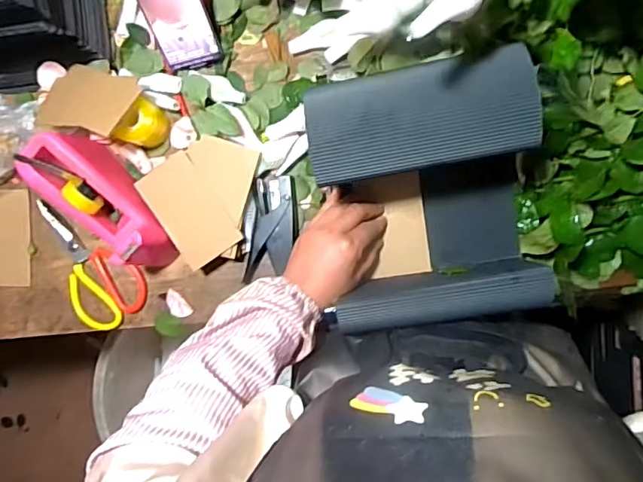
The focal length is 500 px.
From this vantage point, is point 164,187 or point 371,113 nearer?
point 371,113

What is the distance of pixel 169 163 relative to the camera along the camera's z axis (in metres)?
0.646

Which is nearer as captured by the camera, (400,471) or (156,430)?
(400,471)

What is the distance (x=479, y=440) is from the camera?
11.14 inches

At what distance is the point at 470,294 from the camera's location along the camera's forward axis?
495 millimetres

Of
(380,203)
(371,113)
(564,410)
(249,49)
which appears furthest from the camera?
(249,49)

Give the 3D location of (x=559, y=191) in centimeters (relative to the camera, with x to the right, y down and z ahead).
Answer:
(27.2, -5.6, 57.2)

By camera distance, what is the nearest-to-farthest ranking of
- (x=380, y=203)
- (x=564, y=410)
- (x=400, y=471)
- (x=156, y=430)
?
(x=400, y=471)
(x=564, y=410)
(x=156, y=430)
(x=380, y=203)

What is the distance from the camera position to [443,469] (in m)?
0.267

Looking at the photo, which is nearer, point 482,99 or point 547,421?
point 547,421

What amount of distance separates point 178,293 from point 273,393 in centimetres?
27.6

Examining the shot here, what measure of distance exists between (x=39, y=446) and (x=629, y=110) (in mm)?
1983

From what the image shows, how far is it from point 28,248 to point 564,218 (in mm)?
703

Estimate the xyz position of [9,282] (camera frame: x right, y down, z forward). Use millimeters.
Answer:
(-449, 59, 721)

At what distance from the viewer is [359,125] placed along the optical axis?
1.532ft

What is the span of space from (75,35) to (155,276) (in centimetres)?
32.0

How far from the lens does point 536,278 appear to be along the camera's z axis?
479mm

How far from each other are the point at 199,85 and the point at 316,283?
312mm

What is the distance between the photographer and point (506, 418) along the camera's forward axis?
0.962 feet

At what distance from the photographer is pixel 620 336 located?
1.023m

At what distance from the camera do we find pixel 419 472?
26.6 cm

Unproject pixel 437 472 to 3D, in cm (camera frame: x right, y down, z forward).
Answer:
(6.2, 12.3, 26.5)

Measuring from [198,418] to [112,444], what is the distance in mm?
74
